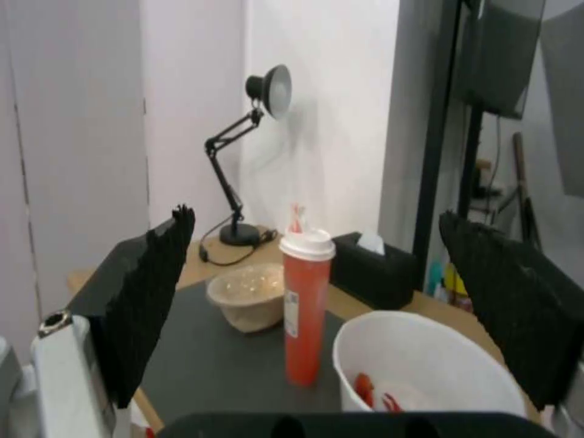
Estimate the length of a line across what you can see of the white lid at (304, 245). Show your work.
True span ≈ 8.6 cm
Opposite edges: (279, 245), (334, 245)
Span in the image = 334 - 279 = 55 px
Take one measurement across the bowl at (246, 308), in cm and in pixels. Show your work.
True span ≈ 13.3 cm
Opposite edges: (243, 267), (248, 332)
Span in the image = sqrt((248 - 243)^2 + (332 - 267)^2) = 65 px
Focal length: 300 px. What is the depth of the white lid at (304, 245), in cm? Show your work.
Depth = focal length * true span / span in the image = 300 * 8.6 / 55 = 46.9 cm
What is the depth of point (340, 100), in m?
0.972
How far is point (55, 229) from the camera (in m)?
1.071
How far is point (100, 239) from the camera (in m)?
1.184
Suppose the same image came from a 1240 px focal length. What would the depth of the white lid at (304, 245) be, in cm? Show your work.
Depth = focal length * true span / span in the image = 1240 * 8.6 / 55 = 193.9 cm
